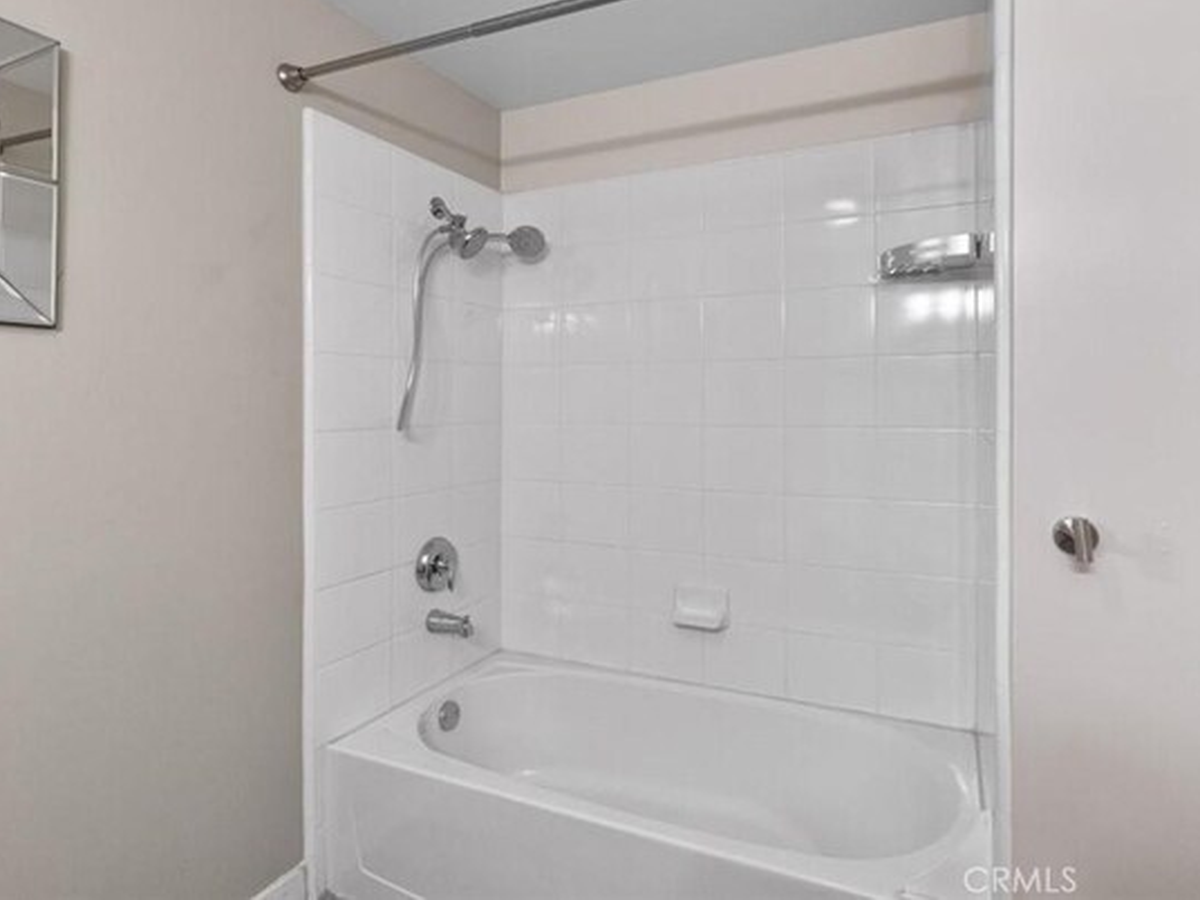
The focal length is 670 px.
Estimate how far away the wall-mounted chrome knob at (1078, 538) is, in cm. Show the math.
Endpoints: (1078, 515), (1078, 565)
True size ≈ 7.0 cm
Size in pixels = 565 − 515 = 50 px
Distance = focal length × true size / size in pixels = 670 × 7.0 / 50 = 93.8 cm
